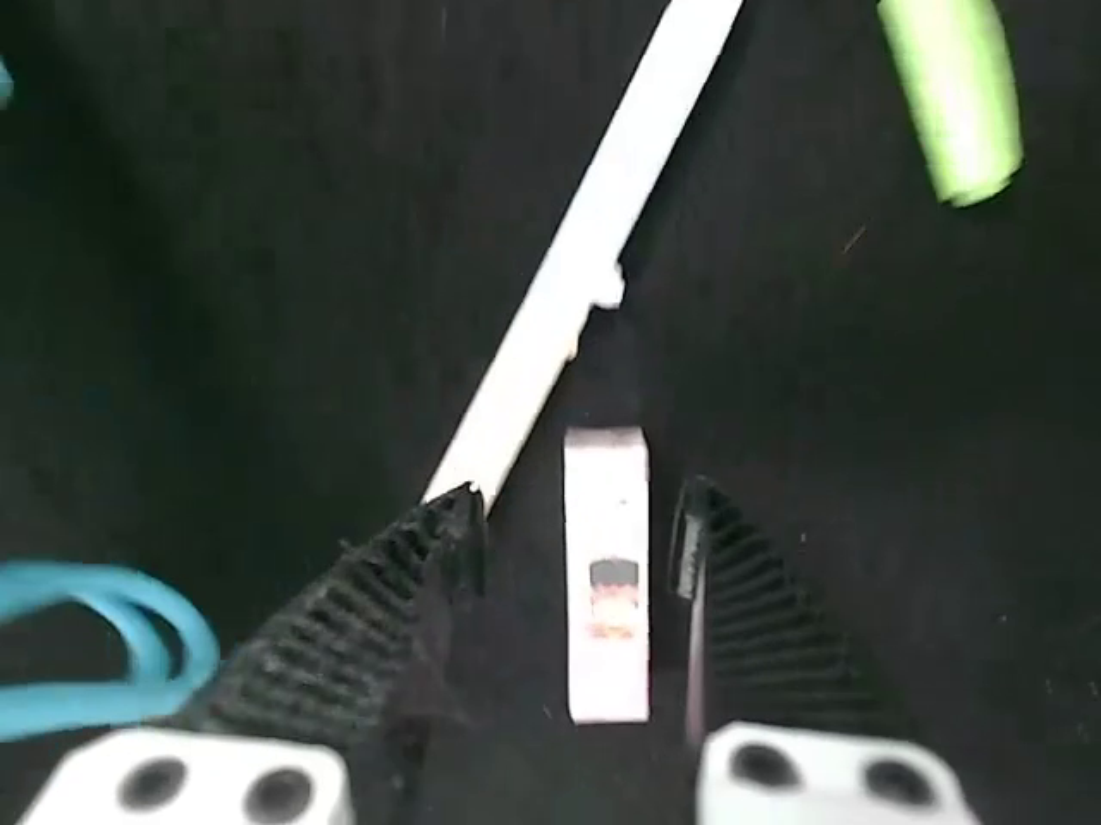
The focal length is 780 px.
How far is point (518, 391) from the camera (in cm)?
16.3
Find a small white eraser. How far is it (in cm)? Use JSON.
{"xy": [604, 593], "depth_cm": 15.8}
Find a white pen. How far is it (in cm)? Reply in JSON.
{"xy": [570, 294], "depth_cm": 15.9}
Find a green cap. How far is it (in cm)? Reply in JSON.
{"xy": [950, 97], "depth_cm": 14.1}
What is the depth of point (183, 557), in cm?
17.8
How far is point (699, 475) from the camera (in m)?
0.166
